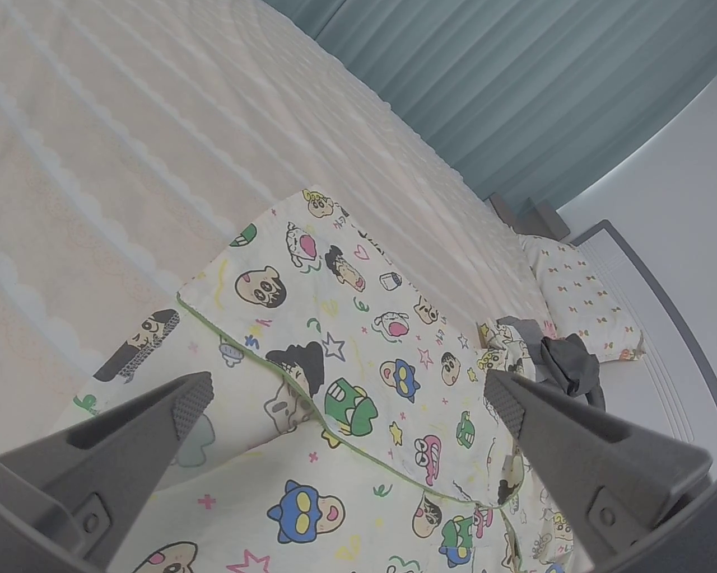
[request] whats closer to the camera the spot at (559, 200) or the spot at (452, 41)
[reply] The spot at (452, 41).
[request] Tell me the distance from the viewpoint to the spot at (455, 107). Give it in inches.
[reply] 48.0 inches.
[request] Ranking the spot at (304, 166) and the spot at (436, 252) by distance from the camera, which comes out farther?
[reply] The spot at (436, 252).
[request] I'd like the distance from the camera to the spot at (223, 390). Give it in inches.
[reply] 7.1 inches.
